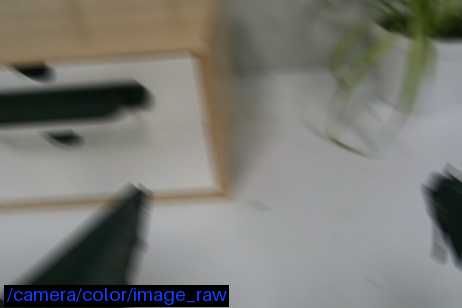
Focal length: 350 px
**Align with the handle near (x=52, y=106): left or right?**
left

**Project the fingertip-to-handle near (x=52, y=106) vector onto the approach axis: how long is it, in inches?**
8.5

